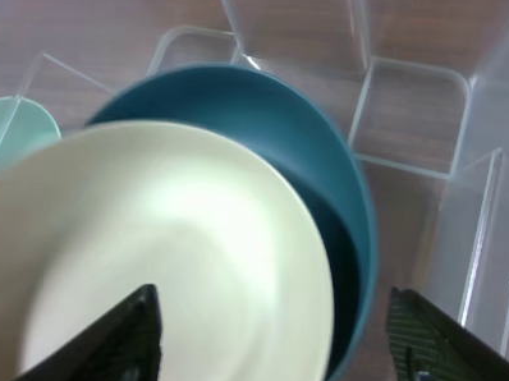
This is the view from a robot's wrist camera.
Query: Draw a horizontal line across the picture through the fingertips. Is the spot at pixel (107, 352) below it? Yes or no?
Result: yes
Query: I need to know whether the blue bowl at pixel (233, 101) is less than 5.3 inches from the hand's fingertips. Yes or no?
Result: no
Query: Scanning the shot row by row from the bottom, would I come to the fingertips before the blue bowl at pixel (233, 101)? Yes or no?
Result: yes
